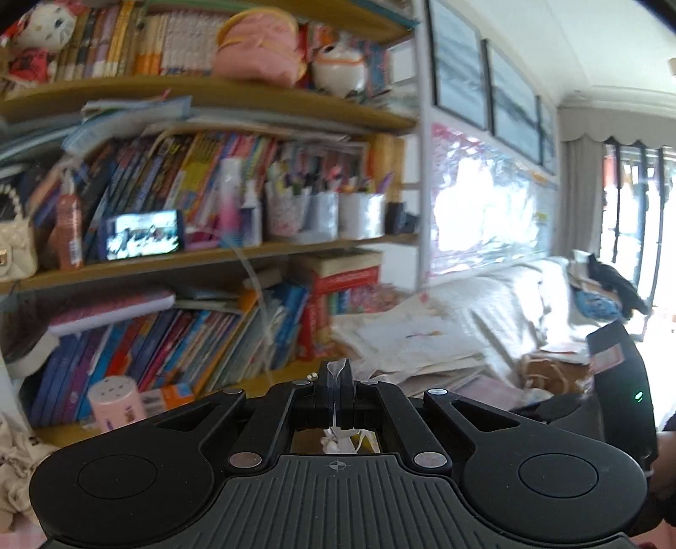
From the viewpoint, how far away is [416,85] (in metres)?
0.69

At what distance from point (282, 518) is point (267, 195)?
59.9 centimetres

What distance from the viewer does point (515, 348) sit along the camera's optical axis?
1.22 m

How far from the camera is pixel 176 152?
464mm

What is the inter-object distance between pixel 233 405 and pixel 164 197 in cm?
51.2

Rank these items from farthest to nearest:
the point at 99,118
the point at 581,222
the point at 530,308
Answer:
1. the point at 581,222
2. the point at 530,308
3. the point at 99,118

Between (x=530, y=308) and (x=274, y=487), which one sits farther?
(x=530, y=308)

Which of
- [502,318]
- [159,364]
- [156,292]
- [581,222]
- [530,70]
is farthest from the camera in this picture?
[581,222]

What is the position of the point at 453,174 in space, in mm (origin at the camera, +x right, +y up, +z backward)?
(524, 544, -1325)

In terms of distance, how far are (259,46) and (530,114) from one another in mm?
2469

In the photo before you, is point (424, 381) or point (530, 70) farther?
point (530, 70)

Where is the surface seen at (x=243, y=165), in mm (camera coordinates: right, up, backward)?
(-176, 232, -528)

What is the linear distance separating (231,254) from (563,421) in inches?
19.58

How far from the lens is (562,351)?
1226 mm

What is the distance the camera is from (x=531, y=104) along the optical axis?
1.92 meters

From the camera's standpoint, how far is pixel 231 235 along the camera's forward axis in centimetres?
52.2

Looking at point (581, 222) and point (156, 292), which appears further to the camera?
point (581, 222)

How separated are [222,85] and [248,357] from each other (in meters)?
0.53

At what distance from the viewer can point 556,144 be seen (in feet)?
8.14

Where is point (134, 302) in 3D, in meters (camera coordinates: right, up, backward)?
(-0.312, -0.016, -0.410)

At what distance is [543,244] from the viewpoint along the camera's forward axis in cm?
242.7

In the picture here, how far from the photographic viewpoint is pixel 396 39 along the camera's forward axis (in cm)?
64.2

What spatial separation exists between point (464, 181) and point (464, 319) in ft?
2.38
